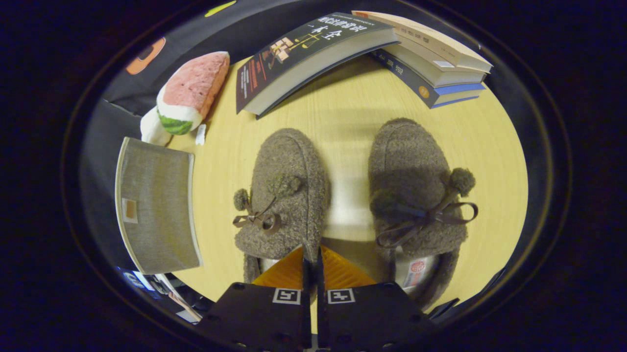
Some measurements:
[request] Is the spot at pixel (324, 151) farther from the camera than the spot at pixel (267, 289), or is it the other way around?
[reply] the spot at pixel (324, 151)
[request] Depth of the yellow wooden table near (342, 108) from the viewer?
[reply] approx. 0.199 m
[request] What distance separates the spot at pixel (352, 201) from the camera?
[reply] approx. 0.173 m
[request] What distance separates the yellow wooden table near (342, 108) from the spot at pixel (267, 289)?
[reply] approx. 0.238 m
[request] Is the spot at pixel (215, 224) less than 0.11 m from the camera?
[reply] no
[request] What's the camera depth reading for the spot at pixel (313, 73)?
[reply] approx. 0.164 m
